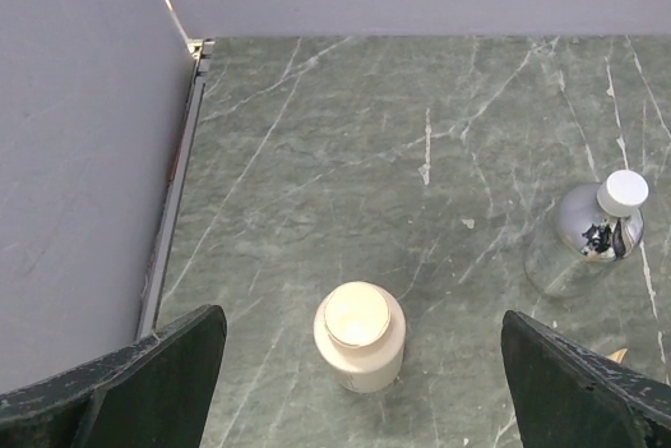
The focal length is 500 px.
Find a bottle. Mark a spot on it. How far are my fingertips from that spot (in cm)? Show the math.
Where the fingertips would meet: pixel (370, 319), depth ~ 14.9 cm
Bottle: pixel (595, 227), depth ~ 39.4 cm
Ahead = object depth - fingertip depth = 39.4 - 14.9 = 24.5 cm
Right of the fingertips ~ 18.0 cm
Down from the fingertips ~ -4.1 cm
Total distance = sqrt(ahead**2 + right**2 + down**2) = sqrt(24.5**2 + 18.0**2 + (-4.1)**2) = 30.7 cm
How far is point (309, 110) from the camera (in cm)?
60.6
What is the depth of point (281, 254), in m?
0.534
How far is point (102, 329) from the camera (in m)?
0.480
